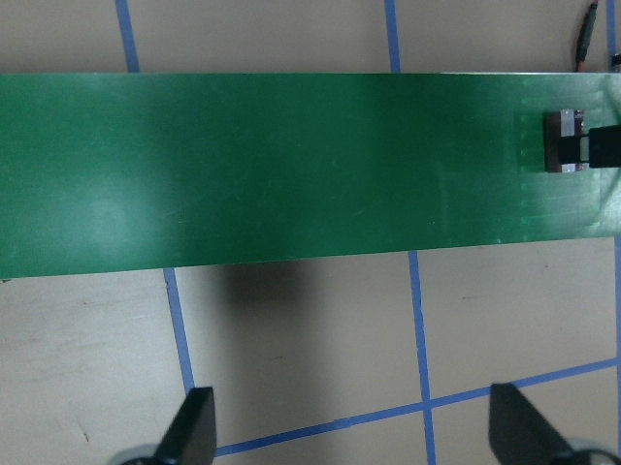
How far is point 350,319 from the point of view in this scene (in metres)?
0.462

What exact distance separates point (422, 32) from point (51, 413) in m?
0.510

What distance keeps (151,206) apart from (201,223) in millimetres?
39

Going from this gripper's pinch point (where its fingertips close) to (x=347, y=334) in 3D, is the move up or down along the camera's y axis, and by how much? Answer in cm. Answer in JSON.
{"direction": "down", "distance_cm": 4.8}

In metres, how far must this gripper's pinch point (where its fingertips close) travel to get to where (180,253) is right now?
0.225

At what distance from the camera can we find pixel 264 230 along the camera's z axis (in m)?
0.360

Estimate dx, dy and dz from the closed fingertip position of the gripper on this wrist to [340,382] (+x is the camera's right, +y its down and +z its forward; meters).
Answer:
(0.015, 0.099, 0.308)

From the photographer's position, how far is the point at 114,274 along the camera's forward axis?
1.363ft

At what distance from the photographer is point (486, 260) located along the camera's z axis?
48.2 centimetres

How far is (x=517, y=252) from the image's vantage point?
0.487 metres

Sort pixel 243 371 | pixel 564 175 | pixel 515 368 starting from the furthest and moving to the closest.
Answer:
pixel 515 368
pixel 243 371
pixel 564 175

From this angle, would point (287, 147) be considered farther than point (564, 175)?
No

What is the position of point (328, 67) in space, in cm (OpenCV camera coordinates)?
(1.3, -15.7, 42.8)

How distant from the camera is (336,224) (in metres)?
0.372

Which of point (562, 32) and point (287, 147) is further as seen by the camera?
point (562, 32)

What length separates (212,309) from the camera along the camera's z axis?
436 millimetres

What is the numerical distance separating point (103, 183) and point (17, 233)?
0.070 meters

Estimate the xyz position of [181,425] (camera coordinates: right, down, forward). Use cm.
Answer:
(-3.6, 5.2, 12.0)

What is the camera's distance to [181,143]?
341mm

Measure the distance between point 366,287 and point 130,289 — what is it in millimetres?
229

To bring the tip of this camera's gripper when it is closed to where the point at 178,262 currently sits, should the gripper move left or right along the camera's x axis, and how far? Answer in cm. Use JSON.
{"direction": "left", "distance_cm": 11.8}

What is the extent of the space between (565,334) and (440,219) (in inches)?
9.85

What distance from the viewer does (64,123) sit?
323 millimetres

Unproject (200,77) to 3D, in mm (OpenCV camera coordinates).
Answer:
(-86, -116, 339)

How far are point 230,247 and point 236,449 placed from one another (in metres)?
0.233

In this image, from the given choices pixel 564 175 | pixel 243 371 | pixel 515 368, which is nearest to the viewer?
pixel 564 175

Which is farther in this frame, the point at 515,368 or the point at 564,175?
the point at 515,368
